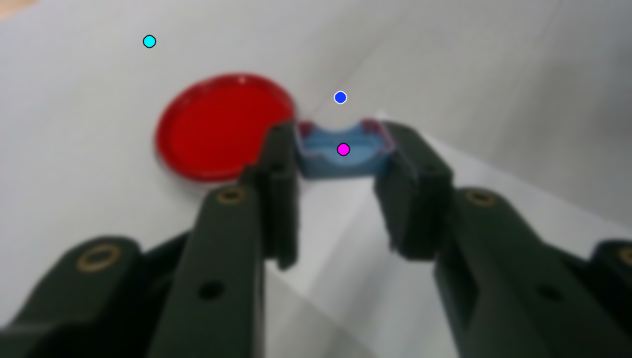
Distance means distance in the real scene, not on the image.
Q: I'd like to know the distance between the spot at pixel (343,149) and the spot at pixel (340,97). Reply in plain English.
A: That's roughly 12.8 centimeters.
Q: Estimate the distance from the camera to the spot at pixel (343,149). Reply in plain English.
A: Roughly 8.0 centimeters.
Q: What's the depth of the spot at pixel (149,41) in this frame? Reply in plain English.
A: It's about 24.8 centimeters away.
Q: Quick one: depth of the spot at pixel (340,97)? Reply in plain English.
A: Somewhere near 20.1 centimeters.
